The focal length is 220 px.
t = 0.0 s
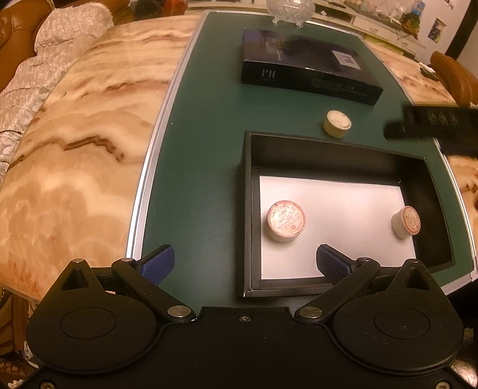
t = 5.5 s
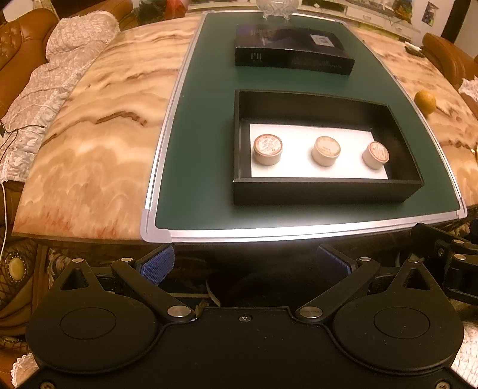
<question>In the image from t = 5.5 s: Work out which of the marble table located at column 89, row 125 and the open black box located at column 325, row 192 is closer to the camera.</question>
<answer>the open black box</answer>
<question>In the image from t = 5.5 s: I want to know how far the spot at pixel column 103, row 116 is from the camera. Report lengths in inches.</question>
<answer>~15.1 inches</answer>
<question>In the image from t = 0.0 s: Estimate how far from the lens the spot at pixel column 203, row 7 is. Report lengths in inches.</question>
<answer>~53.5 inches</answer>
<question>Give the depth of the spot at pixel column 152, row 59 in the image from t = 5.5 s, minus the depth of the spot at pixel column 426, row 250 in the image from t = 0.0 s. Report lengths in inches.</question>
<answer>10.3 inches</answer>
